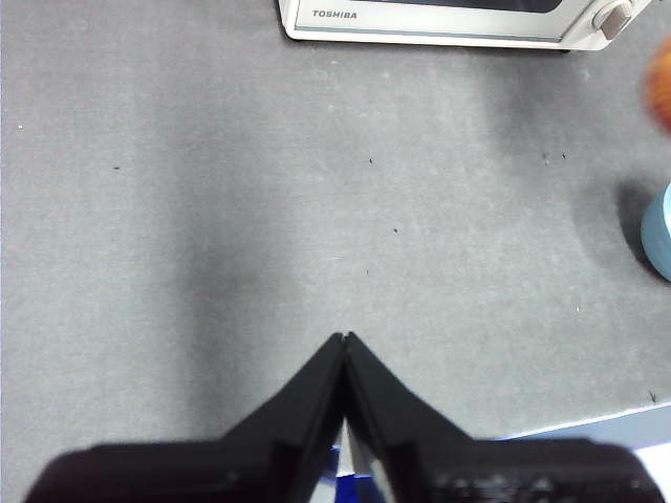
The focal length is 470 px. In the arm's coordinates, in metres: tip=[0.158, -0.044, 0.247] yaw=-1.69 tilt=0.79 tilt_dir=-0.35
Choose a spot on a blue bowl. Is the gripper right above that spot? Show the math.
Blue bowl: pixel (655, 227)
Where the gripper would land: (269, 427)
Offset right in the image ~ 0.346 m
Offset up in the image ~ 0.176 m
Image right, in the arm's axes = (cos(yaw), sin(yaw)) = (cos(-1.69), sin(-1.69)) = (-0.119, -0.993)
Image up, in the arm's axes = (-sin(yaw), cos(yaw)) = (0.993, -0.119)
Move = offset right * image right + offset up * image up = 0.346 * (-0.119, -0.993) + 0.176 * (0.993, -0.119) = (0.134, -0.365) m
Target = tip + move = (0.158, -0.044) + (0.134, -0.365) = (0.292, -0.409) m
Distance to move = sqrt(0.134**2 + (-0.365)**2) = 0.389 m
Lined up (within 0.02 m)? 0.389 >= 0.02, so no
